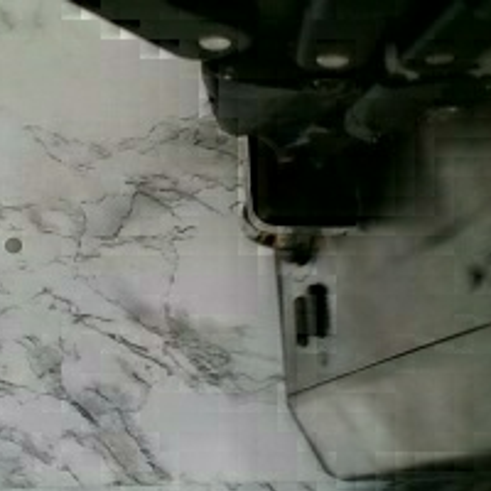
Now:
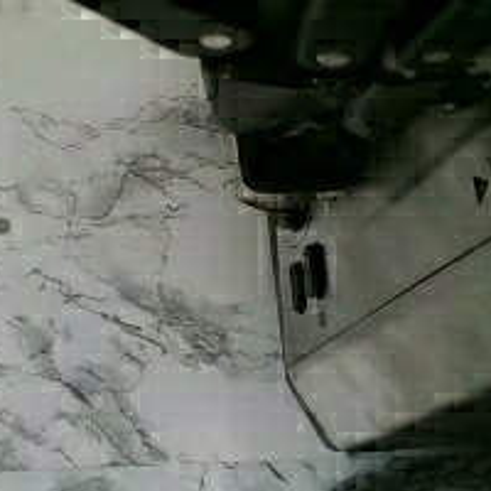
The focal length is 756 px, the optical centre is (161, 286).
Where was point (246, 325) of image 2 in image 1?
[250, 347]
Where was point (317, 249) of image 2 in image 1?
[320, 289]
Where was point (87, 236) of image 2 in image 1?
[96, 256]
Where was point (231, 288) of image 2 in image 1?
[236, 310]
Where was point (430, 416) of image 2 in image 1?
[429, 464]
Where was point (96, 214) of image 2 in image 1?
[106, 235]
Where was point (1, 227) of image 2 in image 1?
[12, 246]
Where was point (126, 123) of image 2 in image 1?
[136, 143]
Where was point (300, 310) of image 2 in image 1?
[302, 345]
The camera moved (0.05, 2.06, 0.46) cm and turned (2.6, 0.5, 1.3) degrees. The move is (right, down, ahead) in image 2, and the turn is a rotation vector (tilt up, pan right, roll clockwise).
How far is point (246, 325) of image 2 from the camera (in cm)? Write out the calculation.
Same point in image 1: (250, 347)
Lens distortion: small
Without the rotation = (250, 347) rotated by (-2.6, -0.5, -1.3) degrees = (245, 380)
Parallax in y = 380 - 325 = 55 px
Pixels from centre = 380 - 286 = 94 px
Depth = (focal length * move down - pixels from centre * move ahead) / parallax = (756 * 2.06 - 94 * 0.46) / 55 = (1557.36 - 43.24) / 55 = 1514.12 / 55 = 27.5 cm
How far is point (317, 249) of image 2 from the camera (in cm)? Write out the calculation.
Same point in image 1: (320, 289)
Lens distortion: small
Without the rotation = (320, 289) rotated by (-2.6, -0.5, -1.3) degrees = (314, 320)
Parallax in y = 320 - 249 = 71 px
Pixels from centre = 320 - 286 = 34 px
Depth = (focal length * move down - pixels from centre * move ahead) / parallax = (756 * 2.06 - 34 * 0.46) / 71 = (1557.36 - 15.64) / 71 = 1541.72 / 71 = 21.7 cm
